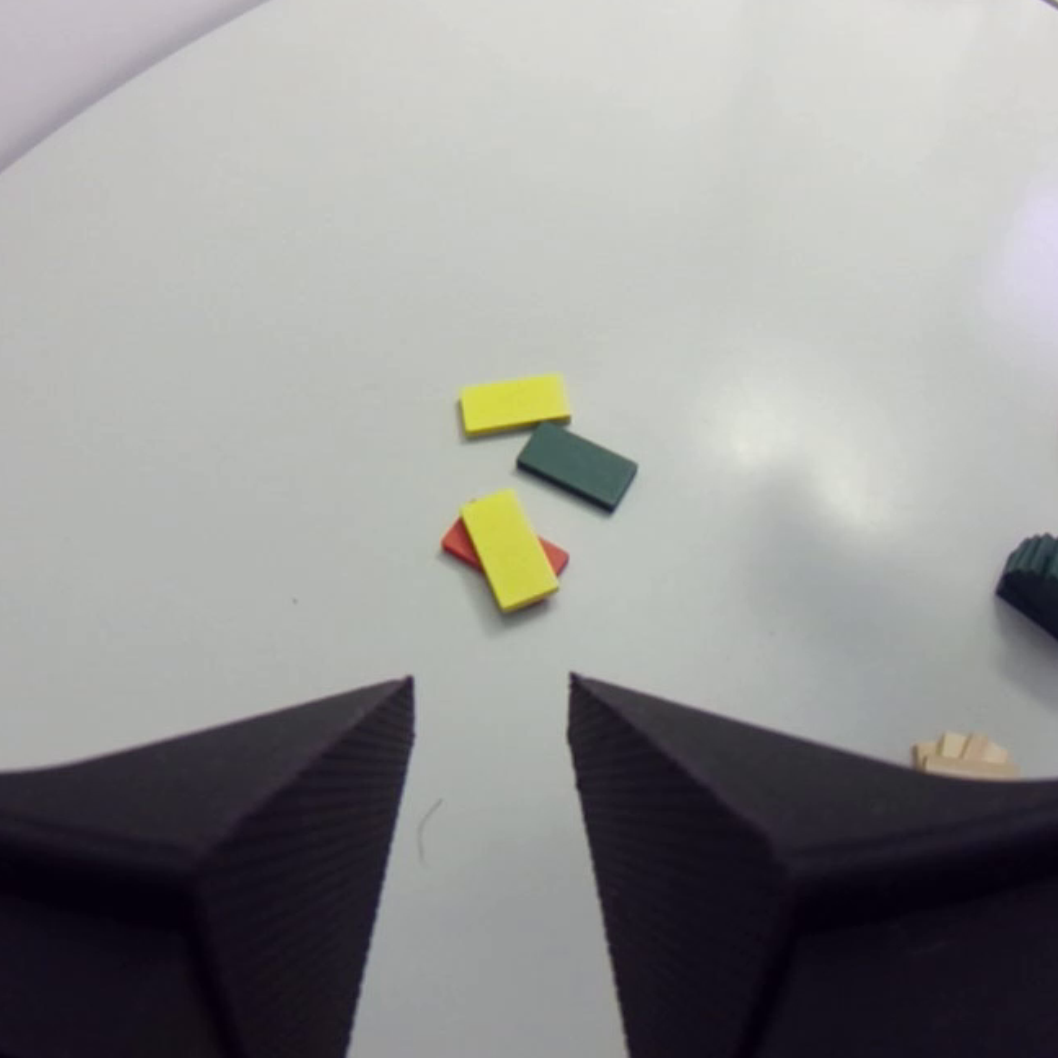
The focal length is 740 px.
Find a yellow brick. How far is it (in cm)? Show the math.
Position in the image: (506, 542)
Endpoints: (481, 498), (533, 602)
Apparent size = sqrt((533 - 481)**2 + (602 - 498)**2) = 116 px
Physical size ~ 4.2 cm
Depth = focal length * physical size / apparent size = 740 * 4.2 / 116 = 26.8 cm
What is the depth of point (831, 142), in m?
0.379
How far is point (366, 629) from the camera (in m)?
0.258
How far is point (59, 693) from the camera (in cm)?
25.2
